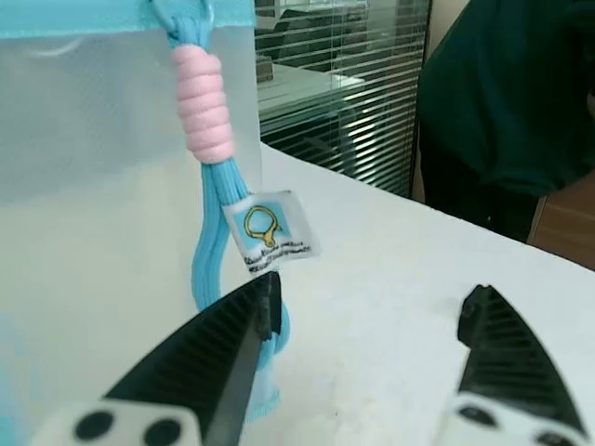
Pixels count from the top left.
Input: How far does the pink bead seen at x=203, y=111 extend at its longest (m)? Digits only.
Output: 0.034
Input: Find the true width of the pink bead seen at x=203, y=111. [m] Digits only.
Output: 0.014
Input: I'd like to know the width of the small paper tag. [m] Digits only.
Output: 0.025
Input: Checking: how far is the pink bead seen at x=203, y=111 from my camera right now (m)? Digits only.
Output: 0.126
Input: From this vantage point, how far off is the small paper tag (m)? Digits only.
Output: 0.144
